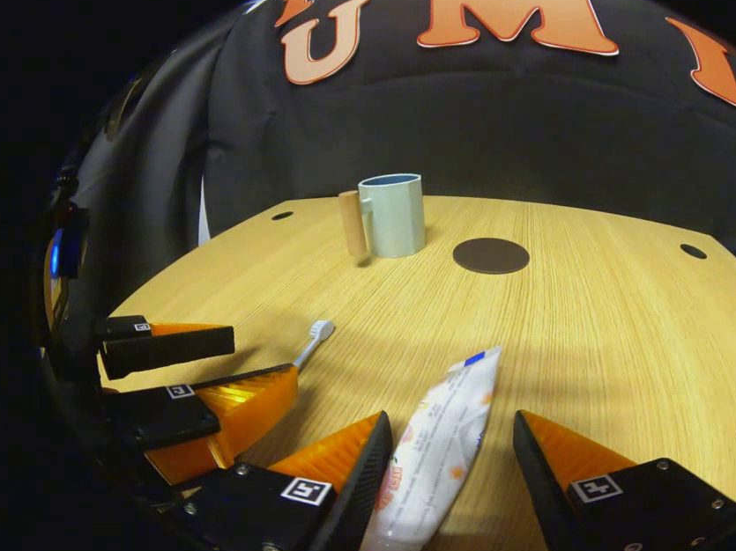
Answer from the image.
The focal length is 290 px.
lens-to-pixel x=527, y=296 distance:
22.2 cm
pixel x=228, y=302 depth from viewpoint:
33.1 cm
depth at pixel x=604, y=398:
11.2 cm
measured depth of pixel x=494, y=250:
30.6 cm
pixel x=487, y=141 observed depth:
42.8 cm
